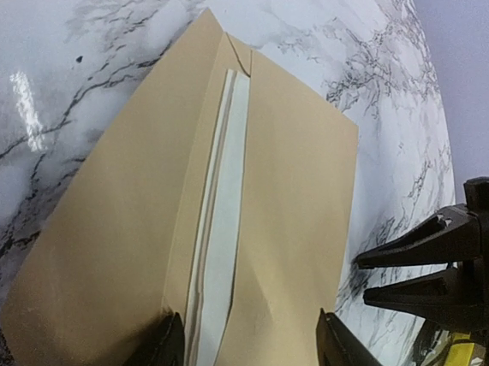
Input: does the tan envelope seen at column 106, row 268 fall within 3 cm of gripper tips
Yes or no?
Output: No
